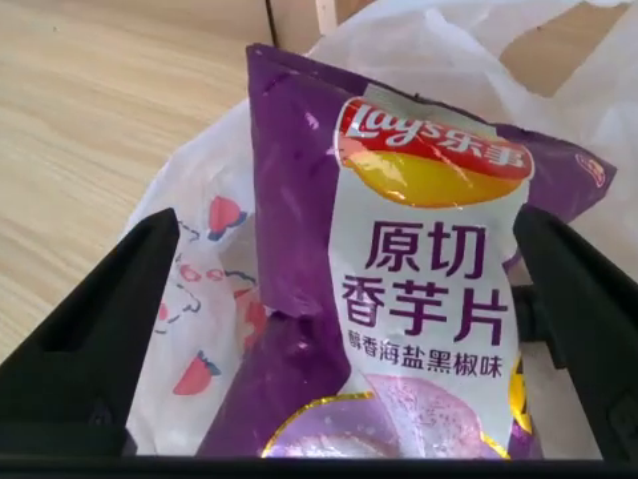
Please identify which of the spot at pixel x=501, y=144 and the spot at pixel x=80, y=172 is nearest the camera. spot at pixel x=501, y=144
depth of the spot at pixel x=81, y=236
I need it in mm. 331
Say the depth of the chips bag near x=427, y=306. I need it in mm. 131
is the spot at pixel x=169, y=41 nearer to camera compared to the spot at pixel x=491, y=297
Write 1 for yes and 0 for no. 0
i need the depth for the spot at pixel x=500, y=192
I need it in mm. 133
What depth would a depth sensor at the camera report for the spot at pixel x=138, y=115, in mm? 387
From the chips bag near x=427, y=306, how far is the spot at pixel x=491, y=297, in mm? 19
